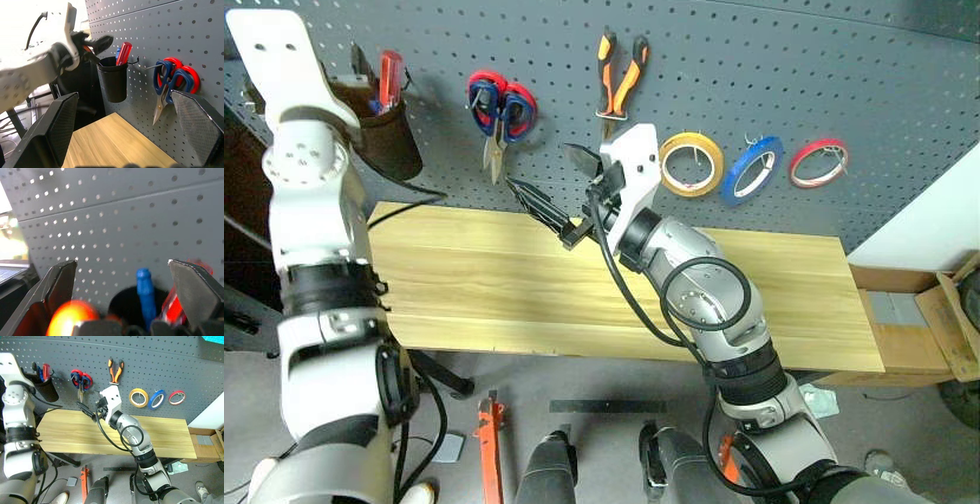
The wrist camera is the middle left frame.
Query: Can you tell how far the blue screwdriver near <145, 290> is from the camera? Reply in plain English.
Result: The camera sees the blue screwdriver near <145, 290> at a depth of 167 mm.
Query: How far from the camera would you say the spot at <183, 221> is? Reply in plain English.
Result: The spot at <183, 221> appears at a camera distance of 162 mm.
Query: Tell me the distance between the spot at <90, 258> and the blue screwdriver near <145, 290>. Reply in plain English.
Result: The spot at <90, 258> and the blue screwdriver near <145, 290> sit about 123 mm from each other.
Query: The spot at <90, 258> farther than the spot at <130, 176> by? Reply in plain English.
Result: From the viewpoint, the spot at <90, 258> is farther than the spot at <130, 176> by approximately 88 mm.
